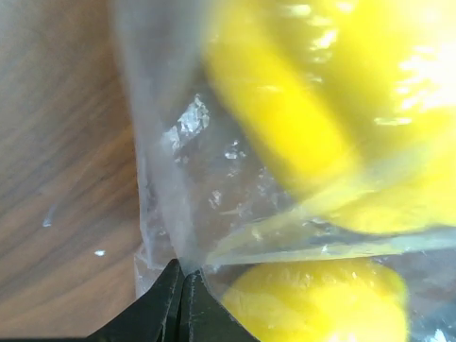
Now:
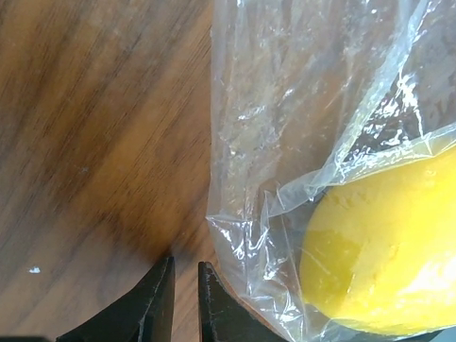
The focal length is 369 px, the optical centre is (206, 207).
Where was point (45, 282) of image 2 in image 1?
[102, 265]
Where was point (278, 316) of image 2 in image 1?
out of view
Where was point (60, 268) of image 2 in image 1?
[118, 258]
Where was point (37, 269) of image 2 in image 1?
[101, 253]
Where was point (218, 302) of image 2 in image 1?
on the gripper
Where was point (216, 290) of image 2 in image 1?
on the gripper
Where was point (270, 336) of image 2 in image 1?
on the gripper
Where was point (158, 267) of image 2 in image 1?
on the gripper
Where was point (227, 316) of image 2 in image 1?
on the gripper
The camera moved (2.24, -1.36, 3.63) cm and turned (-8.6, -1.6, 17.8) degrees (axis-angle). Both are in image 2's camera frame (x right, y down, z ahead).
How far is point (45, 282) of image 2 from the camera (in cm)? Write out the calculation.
In image 1: (102, 265)
Lens distortion: small
With the camera's turn undone = (102, 265) rotated by (8.6, 1.6, -17.8) degrees = (128, 236)
Shift in x = 128 - 45 = 83 px
Pixels from centre = 128 - 206 = -78 px
Depth = (focal length * move right - pixels from centre * move ahead) / shift = (369 * 2.24 - (-78) * 3.63) / 83 = (826.56 - (-283.14)) / 83 = 1109.7 / 83 = 13.4 cm
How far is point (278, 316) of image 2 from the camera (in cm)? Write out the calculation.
In image 1: out of view, so can't triangulate
Depth: about 16.3 cm
